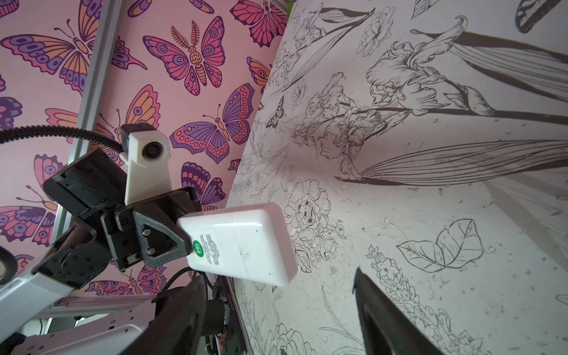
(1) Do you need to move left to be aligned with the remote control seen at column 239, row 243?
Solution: Yes.
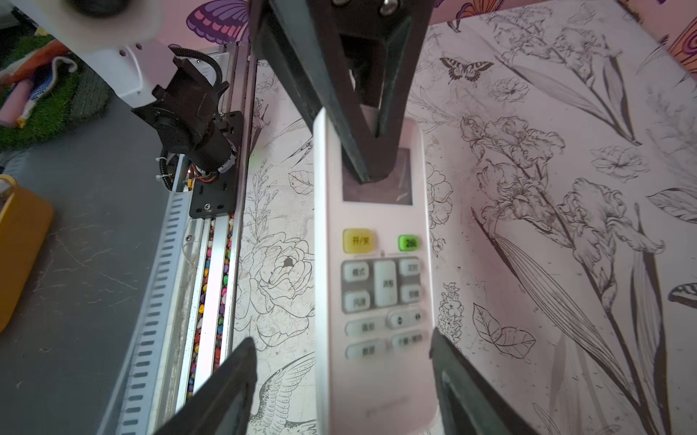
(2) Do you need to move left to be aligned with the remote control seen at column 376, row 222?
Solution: No.
